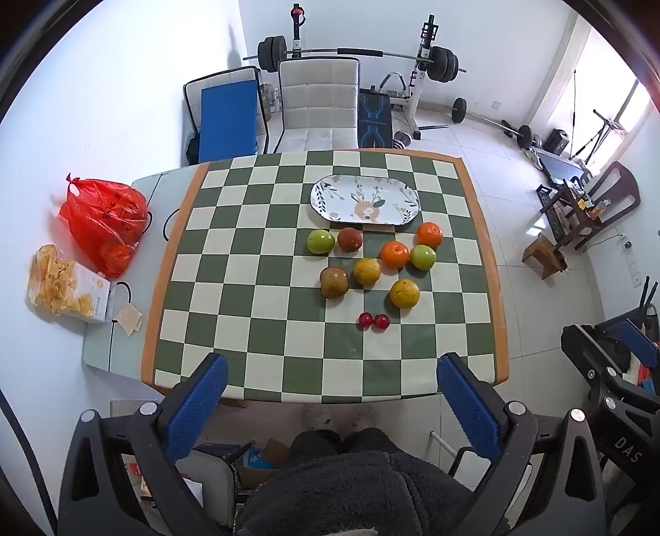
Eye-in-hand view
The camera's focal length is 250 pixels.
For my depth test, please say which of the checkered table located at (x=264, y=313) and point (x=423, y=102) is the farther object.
point (x=423, y=102)
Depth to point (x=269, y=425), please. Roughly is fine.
1.03 m
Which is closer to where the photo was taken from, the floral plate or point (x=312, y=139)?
the floral plate
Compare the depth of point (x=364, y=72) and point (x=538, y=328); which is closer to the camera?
point (x=538, y=328)
